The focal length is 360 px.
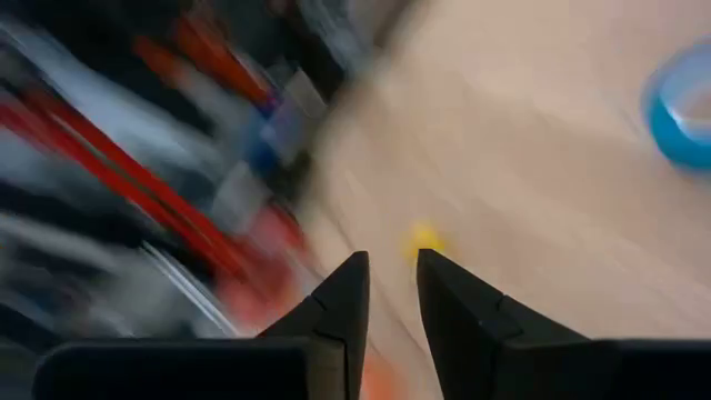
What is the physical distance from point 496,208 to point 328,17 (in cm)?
37.5

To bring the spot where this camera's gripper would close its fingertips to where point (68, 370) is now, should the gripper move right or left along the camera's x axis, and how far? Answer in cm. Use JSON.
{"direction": "left", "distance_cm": 3.9}

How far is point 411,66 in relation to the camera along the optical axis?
49.0 cm

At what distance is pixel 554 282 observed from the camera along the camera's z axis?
0.724 ft

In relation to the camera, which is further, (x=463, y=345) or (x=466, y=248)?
(x=466, y=248)

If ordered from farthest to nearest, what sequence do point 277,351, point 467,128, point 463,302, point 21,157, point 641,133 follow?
1. point 21,157
2. point 467,128
3. point 641,133
4. point 463,302
5. point 277,351

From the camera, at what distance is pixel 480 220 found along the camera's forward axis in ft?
0.937

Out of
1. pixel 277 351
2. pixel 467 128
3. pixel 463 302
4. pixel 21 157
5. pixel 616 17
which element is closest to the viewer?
pixel 277 351

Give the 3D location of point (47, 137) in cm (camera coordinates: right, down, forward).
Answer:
(-25.0, -5.3, 28.7)

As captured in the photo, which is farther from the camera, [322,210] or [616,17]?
[322,210]

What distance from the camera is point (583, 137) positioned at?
0.249 meters

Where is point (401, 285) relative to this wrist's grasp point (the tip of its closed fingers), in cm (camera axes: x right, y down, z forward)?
(2.9, 5.5, 21.2)

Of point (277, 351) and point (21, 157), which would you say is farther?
point (21, 157)

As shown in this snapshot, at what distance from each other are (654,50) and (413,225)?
0.217 meters

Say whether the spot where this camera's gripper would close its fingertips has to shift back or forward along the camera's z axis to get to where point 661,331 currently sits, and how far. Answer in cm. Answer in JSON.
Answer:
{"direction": "forward", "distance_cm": 6.3}

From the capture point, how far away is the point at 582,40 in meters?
0.287

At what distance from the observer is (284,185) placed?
54.9 cm

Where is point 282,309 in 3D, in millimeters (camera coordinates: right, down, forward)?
(-87, 124, 418)

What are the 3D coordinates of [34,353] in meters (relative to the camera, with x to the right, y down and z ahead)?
(-0.485, 0.228, 0.537)

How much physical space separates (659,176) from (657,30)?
114 millimetres

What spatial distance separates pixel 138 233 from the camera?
520 millimetres

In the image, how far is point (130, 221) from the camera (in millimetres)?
510

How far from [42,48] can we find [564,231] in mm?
391

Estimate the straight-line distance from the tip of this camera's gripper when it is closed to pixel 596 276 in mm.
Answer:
161

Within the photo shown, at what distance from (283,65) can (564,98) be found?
348mm

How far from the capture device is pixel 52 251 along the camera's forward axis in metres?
0.508

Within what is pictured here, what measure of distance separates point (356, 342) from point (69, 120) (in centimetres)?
32.8
